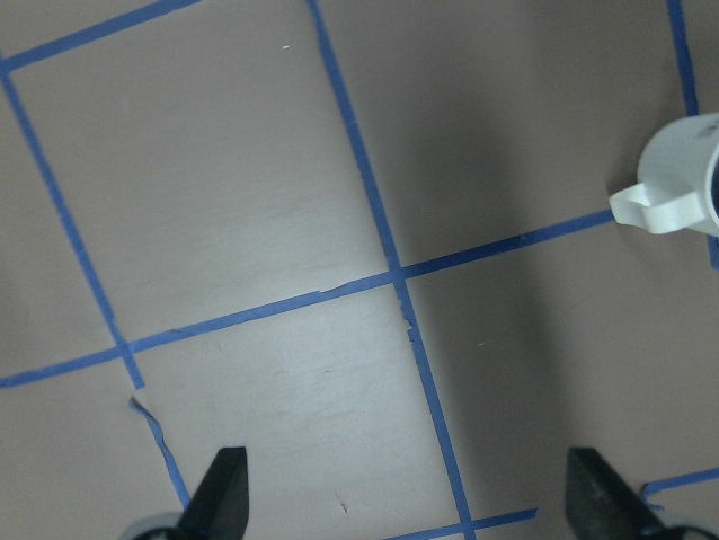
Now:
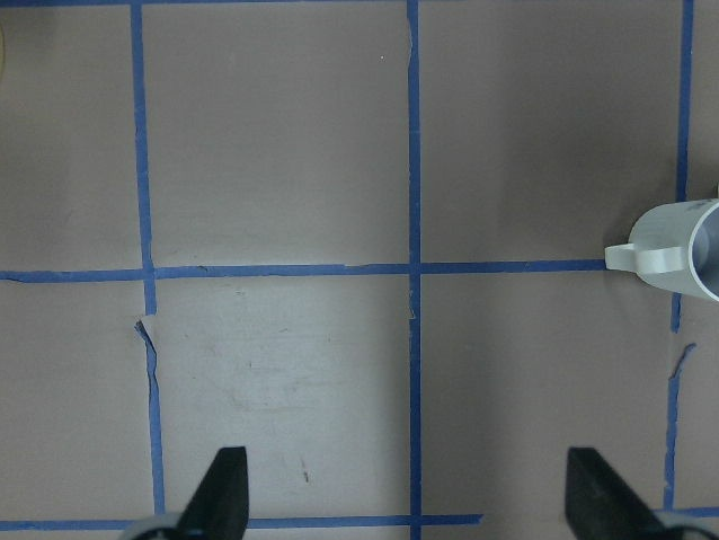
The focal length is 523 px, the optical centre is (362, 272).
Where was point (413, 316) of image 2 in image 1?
[409, 325]
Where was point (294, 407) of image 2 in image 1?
[311, 445]
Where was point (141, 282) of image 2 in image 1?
[120, 360]
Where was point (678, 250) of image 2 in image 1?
[695, 197]
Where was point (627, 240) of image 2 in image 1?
[635, 179]
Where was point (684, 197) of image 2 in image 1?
[696, 107]
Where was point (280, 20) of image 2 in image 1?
[165, 40]
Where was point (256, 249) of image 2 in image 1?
[222, 298]
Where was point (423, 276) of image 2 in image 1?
[408, 281]
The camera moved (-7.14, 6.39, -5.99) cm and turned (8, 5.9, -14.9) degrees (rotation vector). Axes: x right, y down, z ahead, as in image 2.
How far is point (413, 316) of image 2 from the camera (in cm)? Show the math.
In image 1: (409, 325)
Lens distortion: small
Corrected for the turn = (409, 325) rotated by (-8, -5.9, 14.9) degrees = (331, 403)
Parallax in y = 403 - 316 = 87 px
Pixels from centre = 403 - 272 = 131 px
Depth = (focal length * move down - pixels from centre * move ahead) / parallax = (523 * 6.39 - 131 * (-5.99)) / 87 = (3341.97 - (-784.69)) / 87 = 4126.66 / 87 = 47.4 cm
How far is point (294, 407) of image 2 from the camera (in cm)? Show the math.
In image 1: (311, 445)
Lens distortion: small
Corrected for the turn = (311, 445) rotated by (-8, -5.9, 14.9) degrees = (195, 506)
Parallax in x = 195 - 294 = -99 px
Pixels from centre = 195 - 362 = -167 px
Depth = (focal length * move right - pixels from centre * move ahead) / parallax = (523 * (-7.14) - (-167) * (-5.99)) / (-99) = (-3734.22 - 1000.33) / (-99) = -4734.55 / (-99) = 47.8 cm
